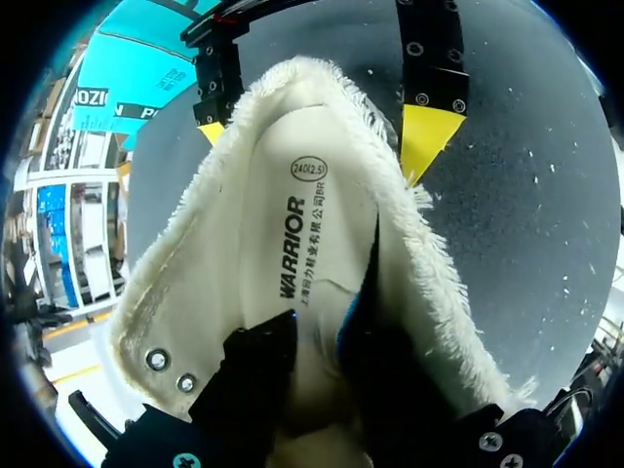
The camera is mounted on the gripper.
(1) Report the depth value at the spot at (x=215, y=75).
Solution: 6.4 centimetres
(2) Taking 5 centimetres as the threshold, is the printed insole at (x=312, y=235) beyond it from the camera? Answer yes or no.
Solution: yes
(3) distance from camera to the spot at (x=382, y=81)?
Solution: 8.4 centimetres
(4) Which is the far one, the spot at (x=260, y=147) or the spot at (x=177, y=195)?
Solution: the spot at (x=177, y=195)
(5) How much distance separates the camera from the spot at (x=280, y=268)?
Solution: 9.7 centimetres
